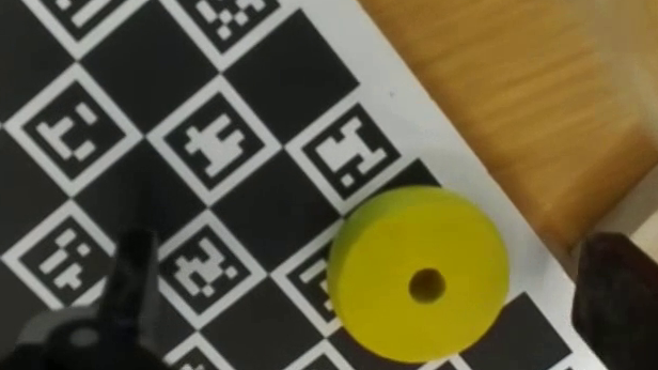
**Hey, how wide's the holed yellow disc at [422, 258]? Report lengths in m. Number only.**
0.037

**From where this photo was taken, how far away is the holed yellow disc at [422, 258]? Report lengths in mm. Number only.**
156

